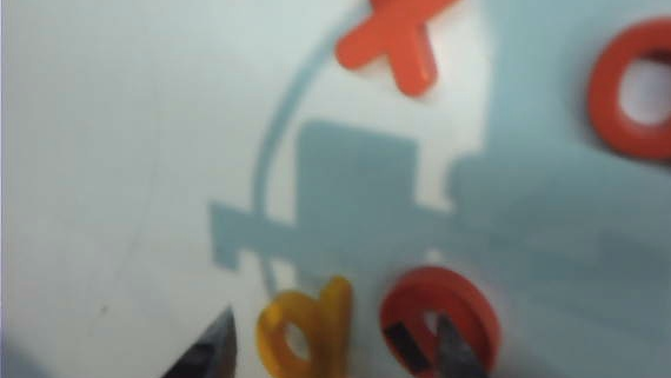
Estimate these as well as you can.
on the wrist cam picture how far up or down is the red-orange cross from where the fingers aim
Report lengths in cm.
4.5 cm up.

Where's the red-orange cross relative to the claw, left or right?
Right.

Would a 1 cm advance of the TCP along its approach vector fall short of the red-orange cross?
Yes.

